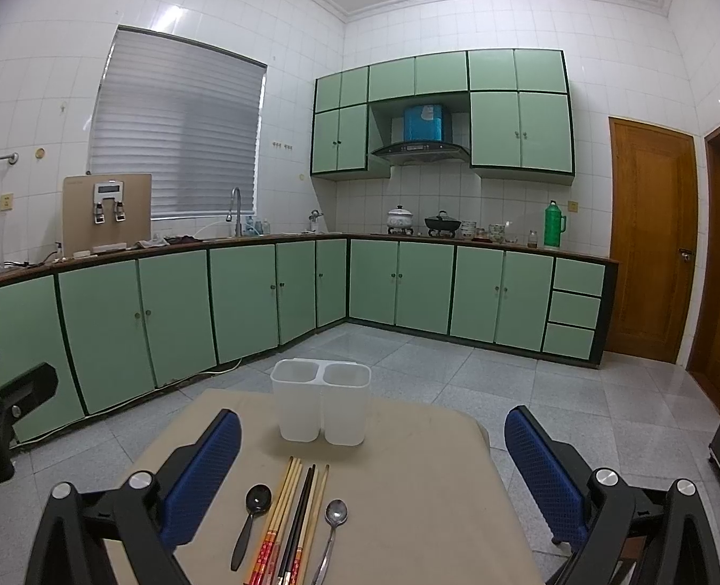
farther from camera (the white two-compartment holder near (320, 402) vs the black spoon near (254, 510)) ... the white two-compartment holder
the table near (426, 565) depth estimate ... 26.0 centimetres
distance to the green cabinets near (245, 304) minus distance to the spot at pixel (391, 411) ... 132.6 centimetres
relative depth the spot at pixel (582, 207) wrt the metal spoon near (329, 545) ... 189.0 centimetres
camera range to the chopsticks near (287, 528) ... 31.5 centimetres
